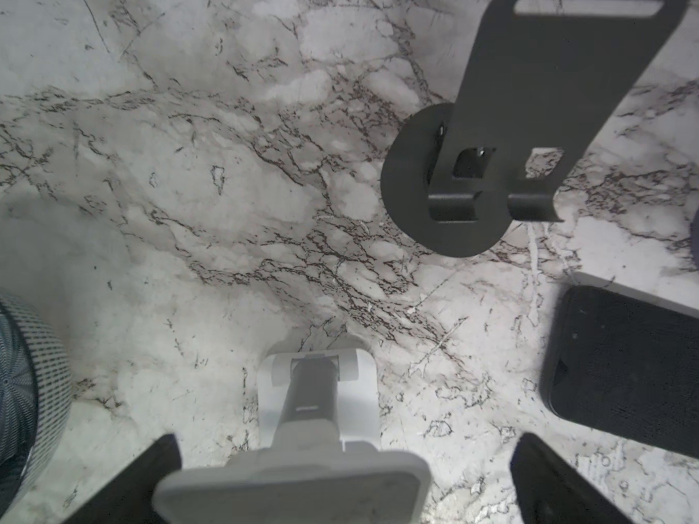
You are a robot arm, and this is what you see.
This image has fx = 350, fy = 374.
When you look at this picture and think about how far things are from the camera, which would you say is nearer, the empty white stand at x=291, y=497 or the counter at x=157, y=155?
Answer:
empty white stand
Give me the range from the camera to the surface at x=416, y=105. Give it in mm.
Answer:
209
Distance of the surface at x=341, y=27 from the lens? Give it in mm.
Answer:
210
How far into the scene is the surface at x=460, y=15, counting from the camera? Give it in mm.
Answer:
213
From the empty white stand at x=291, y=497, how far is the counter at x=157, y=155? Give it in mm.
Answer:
193
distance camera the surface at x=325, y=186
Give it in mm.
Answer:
205
